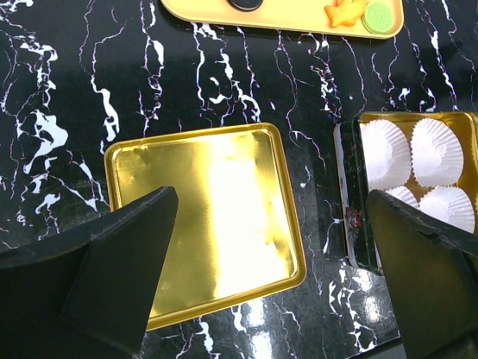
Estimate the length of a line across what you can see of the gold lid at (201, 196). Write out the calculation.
Physical span ≈ 18.1 cm
Endpoints: (187, 131), (226, 308)
Span in the image = √((226 − 187)² + (308 − 131)²) = 181 px
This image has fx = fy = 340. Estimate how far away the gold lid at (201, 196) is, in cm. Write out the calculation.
Distance = focal length × physical span ÷ span in the image = 340 × 18.1 ÷ 181 = 34.0 cm
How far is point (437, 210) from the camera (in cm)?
39.4
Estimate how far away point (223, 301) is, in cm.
33.2
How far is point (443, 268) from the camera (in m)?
0.084
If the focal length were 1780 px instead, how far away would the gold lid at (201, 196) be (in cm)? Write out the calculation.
Distance = focal length × physical span ÷ span in the image = 1780 × 18.1 ÷ 181 = 178.0 cm
